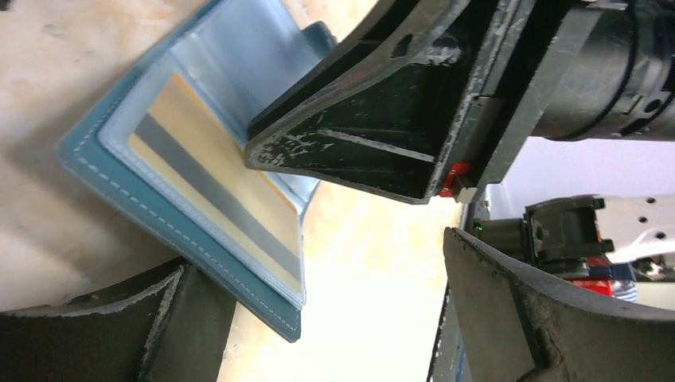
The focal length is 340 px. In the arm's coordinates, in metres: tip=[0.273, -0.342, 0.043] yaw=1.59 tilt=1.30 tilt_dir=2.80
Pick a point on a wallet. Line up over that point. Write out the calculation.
Wallet: pixel (150, 149)
Spot straight below the gripper: (301, 239)
Offset right in the picture ~ -0.080 m
Offset up in the picture ~ 0.017 m
Picture right, in the arm's axes = (cos(yaw), sin(yaw)) = (cos(1.59), sin(1.59)) = (-0.019, 1.000)
Picture up, in the arm's axes = (-sin(yaw), cos(yaw)) = (-1.000, -0.019)
Move = offset right * picture right + offset up * picture up = -0.080 * (-0.019, 1.000) + 0.017 * (-1.000, -0.019) = (-0.015, -0.080) m
Goal = tip + move = (0.273, -0.342) + (-0.015, -0.080) = (0.258, -0.422) m
Length of the move = sqrt((-0.015)**2 + (-0.080)**2) = 0.081 m
Lined up already (within 0.02 m)? 0.081 >= 0.02, so no
